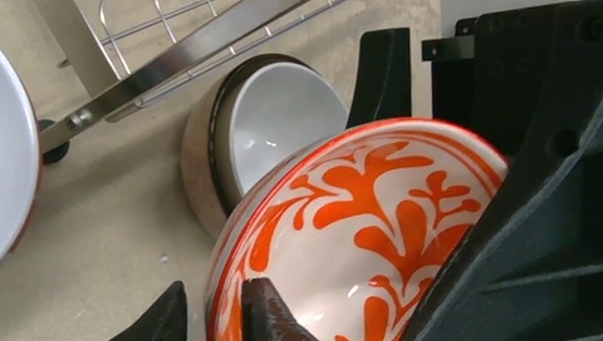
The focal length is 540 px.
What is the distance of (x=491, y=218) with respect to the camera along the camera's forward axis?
6.12 inches

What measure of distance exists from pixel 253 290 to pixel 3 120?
114 mm

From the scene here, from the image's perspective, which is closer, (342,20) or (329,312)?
(329,312)

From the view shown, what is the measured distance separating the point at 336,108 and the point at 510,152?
17.5cm

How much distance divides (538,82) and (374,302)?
9.1 centimetres

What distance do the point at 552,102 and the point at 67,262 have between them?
0.786 ft

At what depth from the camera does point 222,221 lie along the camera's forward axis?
0.291 meters

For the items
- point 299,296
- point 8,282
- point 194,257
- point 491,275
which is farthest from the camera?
point 194,257

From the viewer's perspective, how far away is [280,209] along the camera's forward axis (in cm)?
16.3

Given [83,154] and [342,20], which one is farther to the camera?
[342,20]

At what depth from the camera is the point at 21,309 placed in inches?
10.09

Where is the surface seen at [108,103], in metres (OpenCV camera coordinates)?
(-0.079, -0.028, 0.217)

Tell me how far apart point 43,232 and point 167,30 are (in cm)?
15.8

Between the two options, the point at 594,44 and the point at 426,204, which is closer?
the point at 594,44

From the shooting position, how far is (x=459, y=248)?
157 millimetres

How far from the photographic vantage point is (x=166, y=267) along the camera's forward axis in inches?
12.73

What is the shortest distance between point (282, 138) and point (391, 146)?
0.206 meters

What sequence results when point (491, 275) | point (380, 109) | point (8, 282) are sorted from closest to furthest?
1. point (491, 275)
2. point (380, 109)
3. point (8, 282)

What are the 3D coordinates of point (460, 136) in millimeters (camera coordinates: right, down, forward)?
(45, -10, 160)

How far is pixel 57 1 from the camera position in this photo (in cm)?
23.1

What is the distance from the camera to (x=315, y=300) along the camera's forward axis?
0.597 ft

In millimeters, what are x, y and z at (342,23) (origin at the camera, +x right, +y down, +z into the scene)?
(35, -134, 504)

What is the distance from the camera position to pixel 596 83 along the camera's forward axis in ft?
0.504
